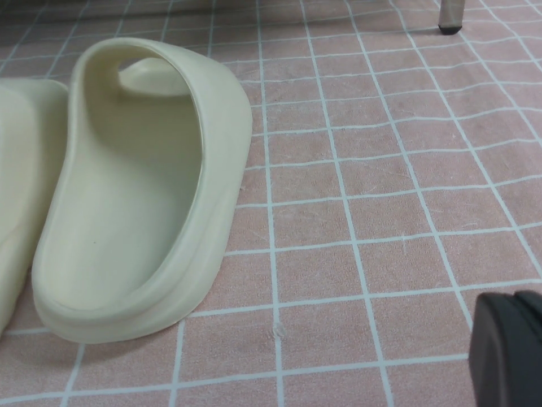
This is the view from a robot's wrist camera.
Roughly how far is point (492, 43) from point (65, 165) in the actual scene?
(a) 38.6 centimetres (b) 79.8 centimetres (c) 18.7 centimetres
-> (a) 38.6 centimetres
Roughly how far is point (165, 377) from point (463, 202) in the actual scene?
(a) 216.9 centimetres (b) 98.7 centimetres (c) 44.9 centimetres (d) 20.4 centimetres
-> (d) 20.4 centimetres
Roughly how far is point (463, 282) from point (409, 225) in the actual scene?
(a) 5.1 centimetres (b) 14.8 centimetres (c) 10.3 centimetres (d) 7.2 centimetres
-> (a) 5.1 centimetres
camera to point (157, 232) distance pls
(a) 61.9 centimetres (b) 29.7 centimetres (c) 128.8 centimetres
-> (b) 29.7 centimetres
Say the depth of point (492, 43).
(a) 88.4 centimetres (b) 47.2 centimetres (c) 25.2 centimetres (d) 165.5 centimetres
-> (b) 47.2 centimetres
